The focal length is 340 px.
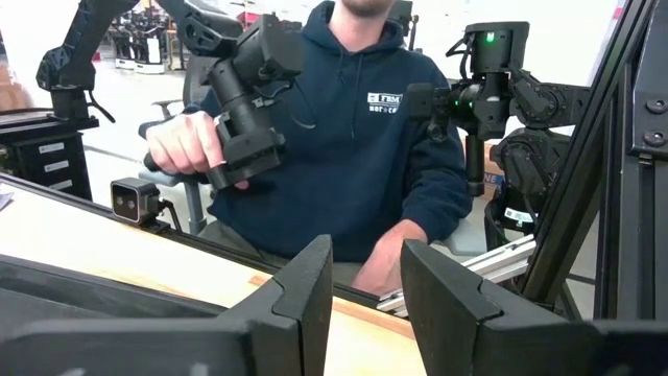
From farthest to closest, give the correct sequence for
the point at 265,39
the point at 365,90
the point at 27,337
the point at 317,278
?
the point at 365,90 > the point at 265,39 > the point at 317,278 > the point at 27,337

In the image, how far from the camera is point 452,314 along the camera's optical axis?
0.07 m

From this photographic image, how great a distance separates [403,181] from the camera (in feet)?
2.33

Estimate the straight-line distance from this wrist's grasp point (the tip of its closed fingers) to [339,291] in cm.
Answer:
37.6

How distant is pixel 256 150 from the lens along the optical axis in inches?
14.11

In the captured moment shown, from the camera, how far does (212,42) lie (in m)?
0.37

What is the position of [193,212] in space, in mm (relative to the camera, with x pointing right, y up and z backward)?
(-551, -82, -1295)

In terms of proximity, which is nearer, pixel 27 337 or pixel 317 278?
pixel 27 337

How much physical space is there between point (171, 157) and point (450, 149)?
530 millimetres

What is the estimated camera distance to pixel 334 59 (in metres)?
0.60

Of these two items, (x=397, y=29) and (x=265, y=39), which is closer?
(x=265, y=39)

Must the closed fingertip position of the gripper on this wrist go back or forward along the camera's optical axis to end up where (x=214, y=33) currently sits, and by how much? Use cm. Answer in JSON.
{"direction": "forward", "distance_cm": 26.2}

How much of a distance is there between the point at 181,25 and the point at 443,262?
406 millimetres

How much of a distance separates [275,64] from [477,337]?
34.5 cm

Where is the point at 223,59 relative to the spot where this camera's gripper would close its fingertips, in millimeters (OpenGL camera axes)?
(-138, 168, -270)

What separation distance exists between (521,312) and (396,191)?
2.104ft

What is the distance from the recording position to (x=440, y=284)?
0.241 ft

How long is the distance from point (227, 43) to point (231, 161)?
13.4 cm

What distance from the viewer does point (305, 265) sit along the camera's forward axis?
0.267 feet

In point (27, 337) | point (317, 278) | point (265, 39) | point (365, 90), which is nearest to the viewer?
point (27, 337)

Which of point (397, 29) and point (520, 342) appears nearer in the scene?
point (520, 342)

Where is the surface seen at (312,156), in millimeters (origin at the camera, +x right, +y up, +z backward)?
(-45, 65, -626)

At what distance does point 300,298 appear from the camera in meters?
0.07

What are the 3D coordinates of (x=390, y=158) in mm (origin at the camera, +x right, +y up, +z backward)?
(104, 63, -653)

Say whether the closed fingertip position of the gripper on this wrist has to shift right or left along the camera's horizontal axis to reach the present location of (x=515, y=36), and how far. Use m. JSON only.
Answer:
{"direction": "right", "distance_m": 0.192}

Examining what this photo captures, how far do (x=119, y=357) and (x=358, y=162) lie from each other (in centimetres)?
61.6

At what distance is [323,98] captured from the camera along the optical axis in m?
0.60
